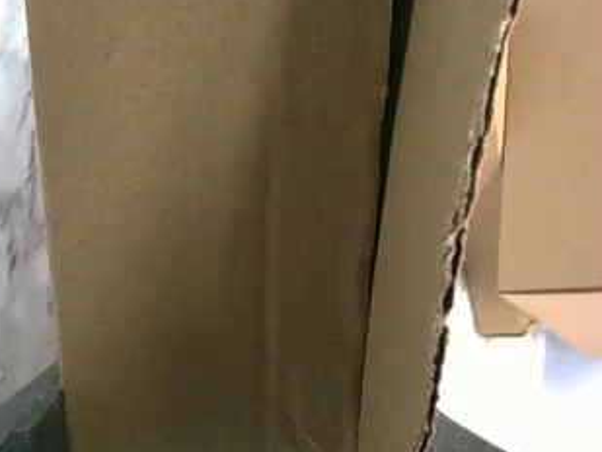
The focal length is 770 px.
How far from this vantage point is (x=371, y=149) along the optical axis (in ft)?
0.284

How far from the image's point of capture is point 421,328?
7.6 cm

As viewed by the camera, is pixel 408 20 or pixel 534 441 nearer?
pixel 408 20

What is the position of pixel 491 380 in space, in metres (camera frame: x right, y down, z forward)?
(0.124, 0.101, 0.502)

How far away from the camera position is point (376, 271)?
90 millimetres

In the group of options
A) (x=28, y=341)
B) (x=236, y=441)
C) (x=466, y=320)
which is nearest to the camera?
(x=236, y=441)

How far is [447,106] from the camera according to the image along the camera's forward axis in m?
0.072

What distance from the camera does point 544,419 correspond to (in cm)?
57.7

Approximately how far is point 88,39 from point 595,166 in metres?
0.382

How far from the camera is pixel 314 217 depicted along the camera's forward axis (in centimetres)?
9.0

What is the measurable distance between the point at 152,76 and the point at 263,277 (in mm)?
27

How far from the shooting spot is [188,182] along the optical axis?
9.0 centimetres

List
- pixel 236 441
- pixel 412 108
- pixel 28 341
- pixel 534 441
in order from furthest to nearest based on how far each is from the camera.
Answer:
pixel 534 441 → pixel 28 341 → pixel 236 441 → pixel 412 108

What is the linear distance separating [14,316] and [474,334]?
0.329 metres

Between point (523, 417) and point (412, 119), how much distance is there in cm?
50.6

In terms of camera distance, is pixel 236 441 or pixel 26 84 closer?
pixel 236 441

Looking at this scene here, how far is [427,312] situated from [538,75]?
0.418 meters

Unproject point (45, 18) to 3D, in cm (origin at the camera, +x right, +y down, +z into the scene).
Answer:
(-2.9, -2.3, 8.6)

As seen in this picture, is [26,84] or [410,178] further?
[26,84]

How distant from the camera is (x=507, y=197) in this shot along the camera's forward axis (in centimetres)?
44.7

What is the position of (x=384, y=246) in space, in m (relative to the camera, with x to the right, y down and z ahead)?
(0.009, 0.002, 0.087)

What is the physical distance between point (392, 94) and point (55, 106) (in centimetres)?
3.9

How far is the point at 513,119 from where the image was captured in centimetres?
46.2
